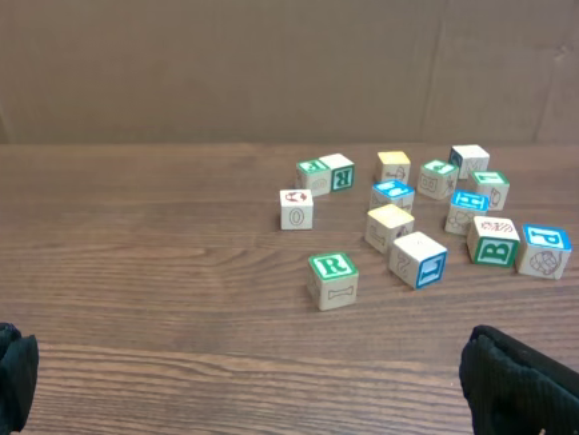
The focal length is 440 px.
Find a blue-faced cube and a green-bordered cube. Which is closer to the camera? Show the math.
Blue-faced cube: pixel (470, 203), depth ≈ 39.4 cm
Green-bordered cube: pixel (334, 276), depth ≈ 31.8 cm
Depths: 31.8 < 39.4
Answer: green-bordered cube
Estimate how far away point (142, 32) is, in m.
0.584
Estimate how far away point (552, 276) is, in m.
0.346
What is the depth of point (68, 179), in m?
0.557
